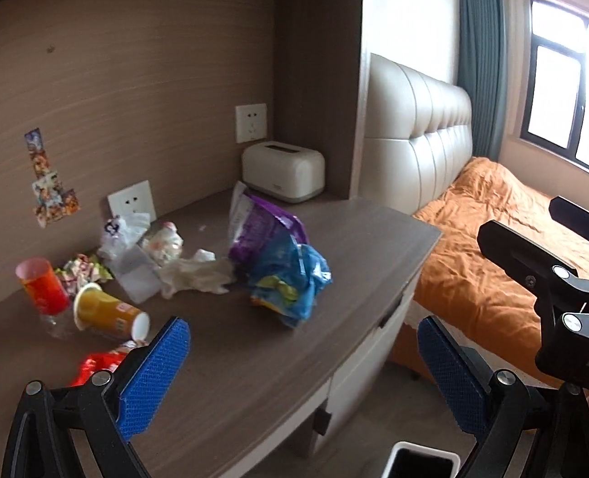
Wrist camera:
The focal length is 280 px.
How far into the scene is the point at (155, 176), counting from the camera? Roughly is fine.
19in or so.
How far into the scene is the point at (453, 184), counting from the camera? Roughly is fine.
55in or so.
How far into the scene is the point at (407, 159), counting from the camera? Roughly is fine.
33in or so.
How far into the scene is the point at (238, 92), counting from the camera? Roughly is fine.
21in or so.
How far into the scene is the point at (425, 411), counting from the camera? Roughly is fine.
34in or so.
How far into the scene is the point at (272, 71), counting from the camera? Roughly is fine.
22in or so.
Estimate how far from the lens the point at (423, 332) is. Roughly is fine.
Its depth is about 4in.
